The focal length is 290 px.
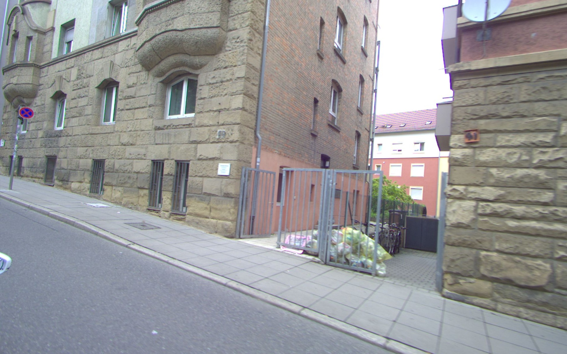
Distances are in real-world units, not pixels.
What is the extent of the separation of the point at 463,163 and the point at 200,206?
630 cm

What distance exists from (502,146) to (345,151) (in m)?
10.2

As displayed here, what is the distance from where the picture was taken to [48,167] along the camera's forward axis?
13.5 meters

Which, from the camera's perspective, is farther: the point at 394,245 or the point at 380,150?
the point at 380,150

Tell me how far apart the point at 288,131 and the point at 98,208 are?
6399mm

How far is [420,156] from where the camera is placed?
3756 centimetres

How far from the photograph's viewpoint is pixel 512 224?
455 cm

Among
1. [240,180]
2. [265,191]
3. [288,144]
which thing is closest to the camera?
[240,180]

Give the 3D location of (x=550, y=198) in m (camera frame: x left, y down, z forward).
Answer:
(-3.95, 0.19, 4.32)

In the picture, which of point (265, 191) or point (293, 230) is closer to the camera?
point (265, 191)

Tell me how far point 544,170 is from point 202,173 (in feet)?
23.8

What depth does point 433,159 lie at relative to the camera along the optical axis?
36.6 meters

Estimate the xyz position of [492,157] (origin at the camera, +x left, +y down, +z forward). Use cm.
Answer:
(-338, -43, 474)

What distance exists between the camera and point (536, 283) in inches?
170

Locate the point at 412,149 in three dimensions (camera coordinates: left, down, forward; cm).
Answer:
(-1684, -451, 3826)

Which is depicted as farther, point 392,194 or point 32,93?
point 392,194

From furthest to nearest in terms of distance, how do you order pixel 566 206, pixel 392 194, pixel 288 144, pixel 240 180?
pixel 392 194 > pixel 288 144 > pixel 240 180 > pixel 566 206

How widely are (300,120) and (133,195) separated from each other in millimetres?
6223

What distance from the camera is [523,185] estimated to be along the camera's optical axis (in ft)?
14.8

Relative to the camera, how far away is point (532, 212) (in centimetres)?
444

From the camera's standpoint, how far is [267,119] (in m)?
8.79

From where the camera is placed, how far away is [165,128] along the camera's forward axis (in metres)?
9.13

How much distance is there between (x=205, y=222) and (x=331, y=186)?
370cm
